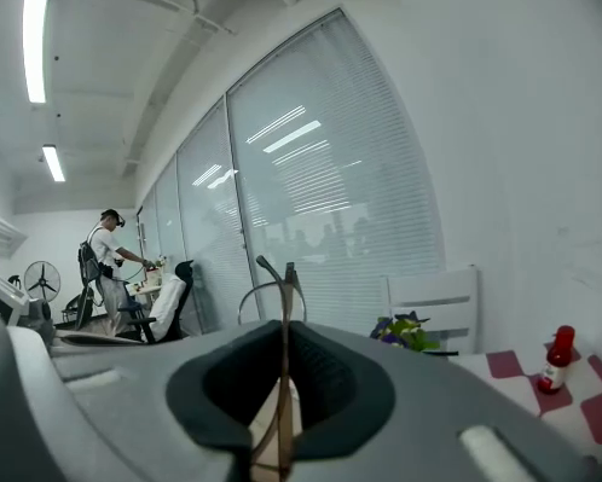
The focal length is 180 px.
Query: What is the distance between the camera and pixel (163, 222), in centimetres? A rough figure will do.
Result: It's 217 centimetres away.
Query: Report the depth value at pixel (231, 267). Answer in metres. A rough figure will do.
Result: Maybe 1.34 metres.
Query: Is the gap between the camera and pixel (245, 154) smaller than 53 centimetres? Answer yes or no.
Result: No.
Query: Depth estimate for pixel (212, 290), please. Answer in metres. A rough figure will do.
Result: Estimated at 1.56 metres.
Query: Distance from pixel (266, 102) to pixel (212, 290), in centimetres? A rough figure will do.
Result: My estimate is 161 centimetres.
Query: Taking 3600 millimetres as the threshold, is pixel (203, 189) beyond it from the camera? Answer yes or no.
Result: No.
